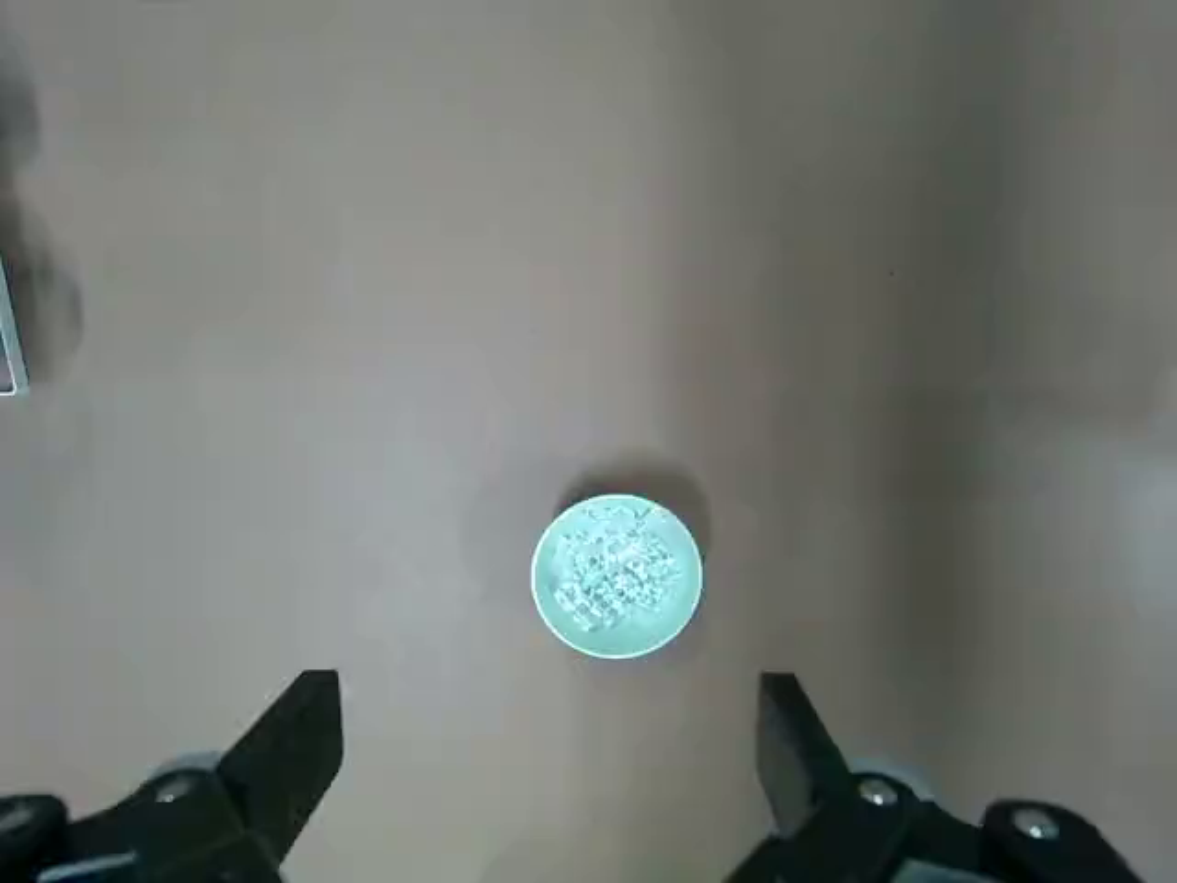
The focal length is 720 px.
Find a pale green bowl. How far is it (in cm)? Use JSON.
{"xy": [644, 633], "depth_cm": 59.1}
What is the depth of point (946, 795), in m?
0.652
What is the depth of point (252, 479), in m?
0.605
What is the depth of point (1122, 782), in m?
0.652
